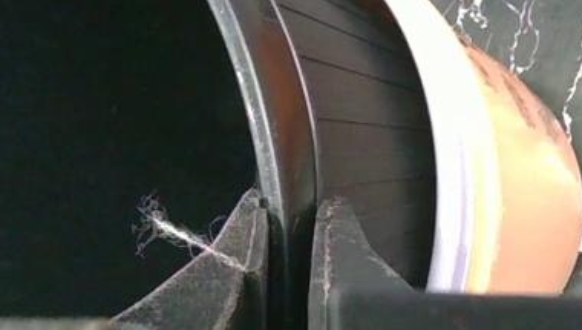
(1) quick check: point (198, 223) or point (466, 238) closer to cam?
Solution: Point (466, 238).
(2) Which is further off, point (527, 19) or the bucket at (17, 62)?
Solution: Point (527, 19).
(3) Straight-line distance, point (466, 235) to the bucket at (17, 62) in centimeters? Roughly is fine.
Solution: 18 centimeters.
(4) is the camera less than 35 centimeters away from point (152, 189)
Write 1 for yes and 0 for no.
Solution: 1
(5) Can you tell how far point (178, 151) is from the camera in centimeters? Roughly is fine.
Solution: 27 centimeters.
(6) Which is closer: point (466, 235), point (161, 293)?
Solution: Point (161, 293).
